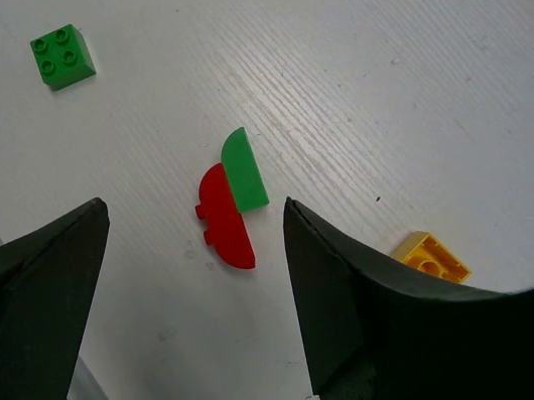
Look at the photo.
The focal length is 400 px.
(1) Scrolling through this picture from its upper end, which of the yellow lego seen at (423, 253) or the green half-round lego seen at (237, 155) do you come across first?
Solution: the green half-round lego
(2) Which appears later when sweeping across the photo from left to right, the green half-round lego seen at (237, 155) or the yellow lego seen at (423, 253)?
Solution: the yellow lego
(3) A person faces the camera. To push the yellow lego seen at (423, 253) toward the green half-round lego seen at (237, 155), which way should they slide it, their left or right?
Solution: right
